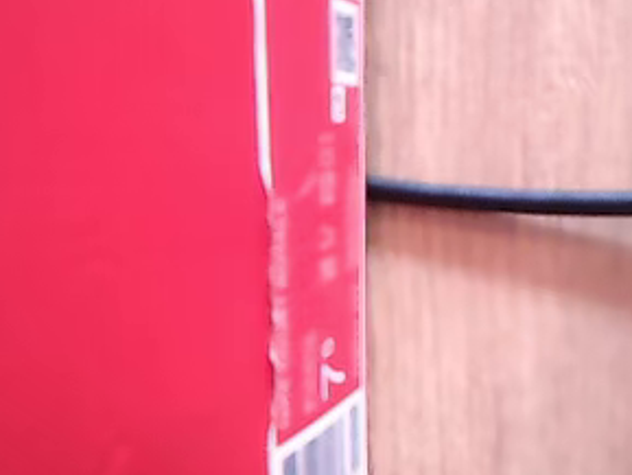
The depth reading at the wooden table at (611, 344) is 16.5 cm.
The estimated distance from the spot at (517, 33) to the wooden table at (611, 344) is 5.5 cm.
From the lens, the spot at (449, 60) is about 17.6 cm away.
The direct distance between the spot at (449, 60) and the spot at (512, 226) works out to 3.1 cm.
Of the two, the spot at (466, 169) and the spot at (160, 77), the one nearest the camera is the spot at (160, 77).
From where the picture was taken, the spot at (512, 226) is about 17.2 cm away.
